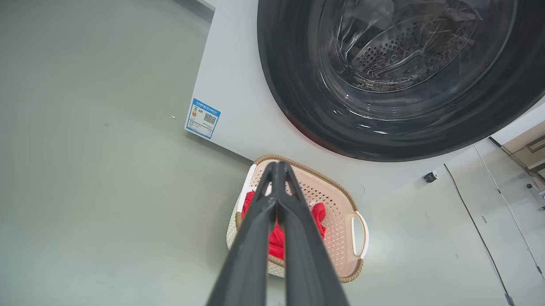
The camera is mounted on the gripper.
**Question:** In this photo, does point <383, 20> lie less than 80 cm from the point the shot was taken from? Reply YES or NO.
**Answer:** YES

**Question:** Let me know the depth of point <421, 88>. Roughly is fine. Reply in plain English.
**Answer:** Maybe 44 cm.

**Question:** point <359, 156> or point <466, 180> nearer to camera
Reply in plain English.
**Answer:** Point <359, 156> is the nearer one.

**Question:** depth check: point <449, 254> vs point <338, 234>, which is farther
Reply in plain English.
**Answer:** Point <449, 254>, by depth.

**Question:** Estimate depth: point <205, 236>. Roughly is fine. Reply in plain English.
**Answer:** Estimated at 49 cm.

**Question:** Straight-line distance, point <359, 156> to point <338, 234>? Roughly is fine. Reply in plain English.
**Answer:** I'd say 21 cm.

